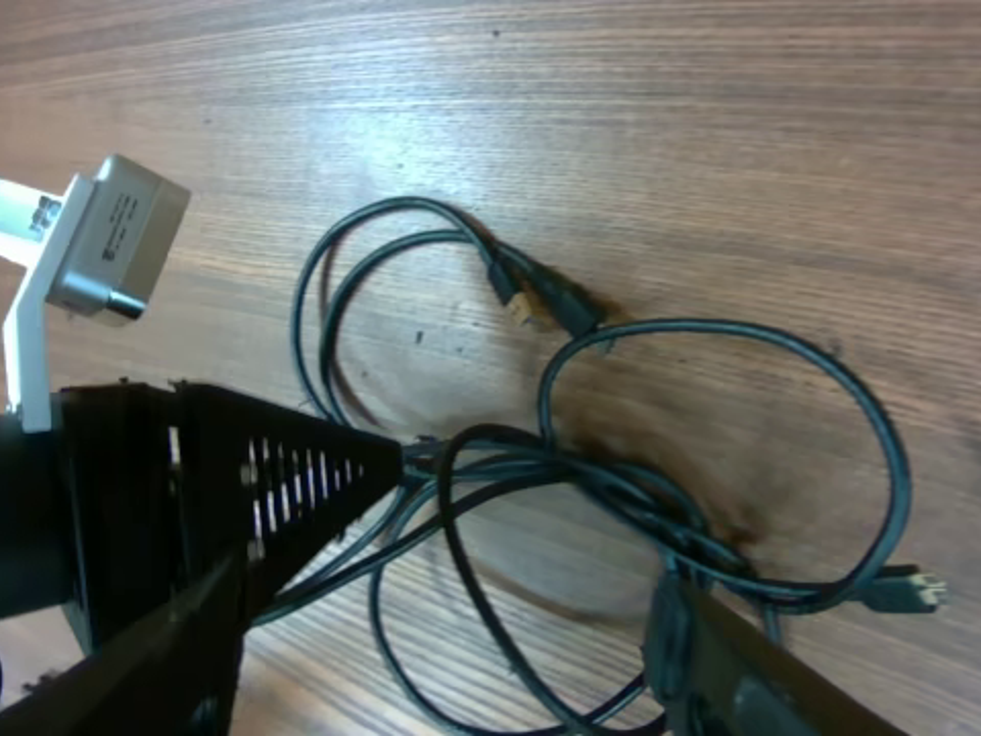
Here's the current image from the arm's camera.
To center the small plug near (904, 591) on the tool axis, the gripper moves 15.5 centimetres right and 9.5 centimetres down.
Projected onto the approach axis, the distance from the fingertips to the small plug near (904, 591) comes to 10.4 centimetres.
